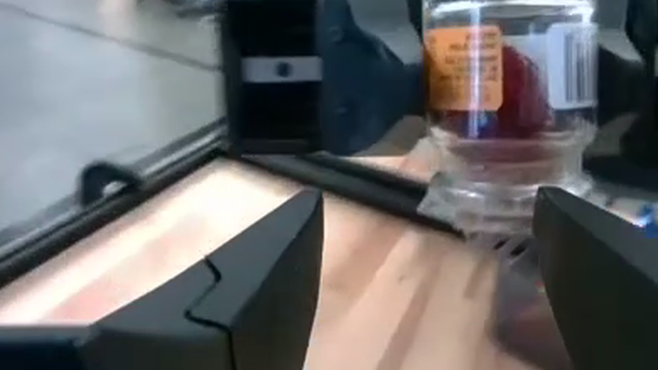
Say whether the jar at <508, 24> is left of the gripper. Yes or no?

no

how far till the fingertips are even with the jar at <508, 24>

2.3 centimetres

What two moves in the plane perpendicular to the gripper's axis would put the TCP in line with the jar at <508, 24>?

right 1.8 centimetres; up 3.3 centimetres

